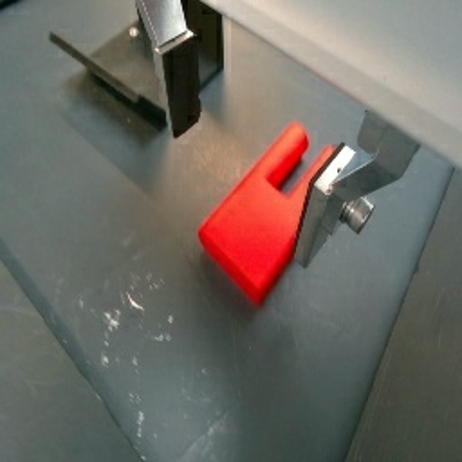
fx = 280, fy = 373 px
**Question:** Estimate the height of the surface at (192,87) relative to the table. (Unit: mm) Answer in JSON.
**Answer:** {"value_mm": 68}

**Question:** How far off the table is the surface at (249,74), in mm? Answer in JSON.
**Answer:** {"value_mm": 0}

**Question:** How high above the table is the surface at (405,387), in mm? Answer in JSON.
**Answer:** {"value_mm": 20}

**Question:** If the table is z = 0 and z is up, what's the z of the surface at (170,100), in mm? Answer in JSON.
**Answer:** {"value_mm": 68}

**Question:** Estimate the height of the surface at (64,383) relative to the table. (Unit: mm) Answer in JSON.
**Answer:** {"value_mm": 17}

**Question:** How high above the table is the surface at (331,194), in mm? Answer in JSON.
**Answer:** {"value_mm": 84}

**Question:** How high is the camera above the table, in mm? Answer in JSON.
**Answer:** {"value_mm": 164}

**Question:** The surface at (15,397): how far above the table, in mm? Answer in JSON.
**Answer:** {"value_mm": 31}

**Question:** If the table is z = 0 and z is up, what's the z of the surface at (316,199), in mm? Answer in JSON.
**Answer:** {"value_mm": 80}

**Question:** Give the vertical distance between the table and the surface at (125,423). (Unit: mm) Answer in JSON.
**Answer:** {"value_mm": 0}

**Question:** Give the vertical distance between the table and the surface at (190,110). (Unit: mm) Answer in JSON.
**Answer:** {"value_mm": 58}

